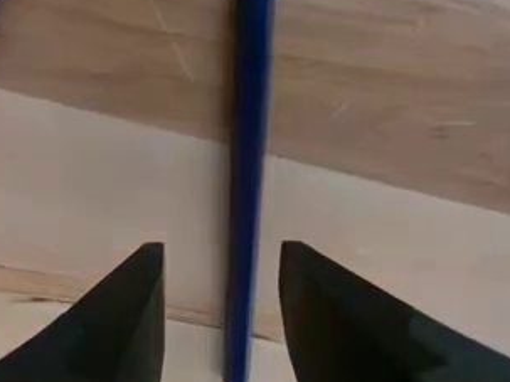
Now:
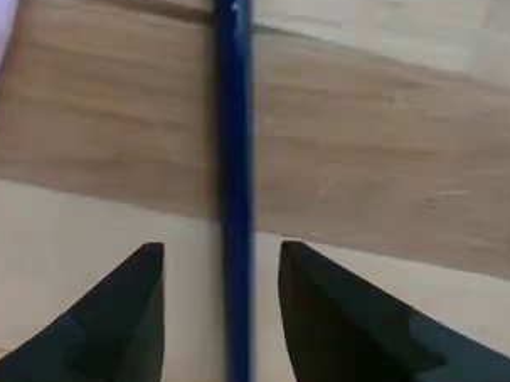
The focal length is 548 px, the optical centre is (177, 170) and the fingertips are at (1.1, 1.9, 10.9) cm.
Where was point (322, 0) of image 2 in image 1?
out of view
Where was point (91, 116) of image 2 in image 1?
[102, 25]
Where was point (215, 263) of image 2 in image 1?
[221, 184]
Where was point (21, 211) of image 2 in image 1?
[24, 125]
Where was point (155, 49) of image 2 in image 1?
out of view
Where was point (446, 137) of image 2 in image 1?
[462, 65]
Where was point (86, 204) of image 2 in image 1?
[92, 120]
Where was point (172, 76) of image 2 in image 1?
out of view
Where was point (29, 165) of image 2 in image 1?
[34, 76]
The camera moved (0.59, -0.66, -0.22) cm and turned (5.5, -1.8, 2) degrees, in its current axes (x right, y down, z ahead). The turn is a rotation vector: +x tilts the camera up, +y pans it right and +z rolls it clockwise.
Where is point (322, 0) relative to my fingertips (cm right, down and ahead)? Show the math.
In image 1: out of view, so can't triangulate
Depth by eye ~ 11.1 cm
Right of the camera = (x - centre x) * depth / focal length = (322 - 177) * 11.1 / 548 = 2.9 cm
Down from the camera = (y - centre y) * depth / focal length = (0 - 170) * 11.1 / 548 = -3.4 cm
Offset = (right, down, depth) - fingertips = (2.9, -3.4, 11.1) - (1.1, 1.9, 10.9) = (1.8, -5.3, 0.2) cm
If I closed now, would that point be between the fingertips? no
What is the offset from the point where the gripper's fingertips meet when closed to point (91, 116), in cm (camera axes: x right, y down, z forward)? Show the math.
In image 1: (102, 25)
Lens distortion: small
Corrected for the turn = (102, 25) rotated by (-5.5, 1.8, -2) degrees = (117, 83)
Disparity in y = 83 - 116 = -33 px
Pixels from centre = 83 - 170 = -87 px
Depth = (focal length * move down - pixels from centre * move ahead) / disparity = (548 * (-0.66) - (-87) * (-0.22)) / (-33) = (-361.68 - 19.14) / (-33) = -380.82 / (-33) = 11.5 cm
Right of the camera = (x - centre x) * depth / focal length = (91 - 177) * 11.5 / 548 = -1.8 cm
Down from the camera = (y - centre y) * depth / focal length = (116 - 170) * 11.5 / 548 = -1.1 cm
Offset = (right, down, depth) - fingertips = (-1.8, -1.1, 11.5) - (1.1, 1.9, 10.9) = (-2.9, -3.0, 0.6) cm
If I closed now, would that point be between the fingertips? no
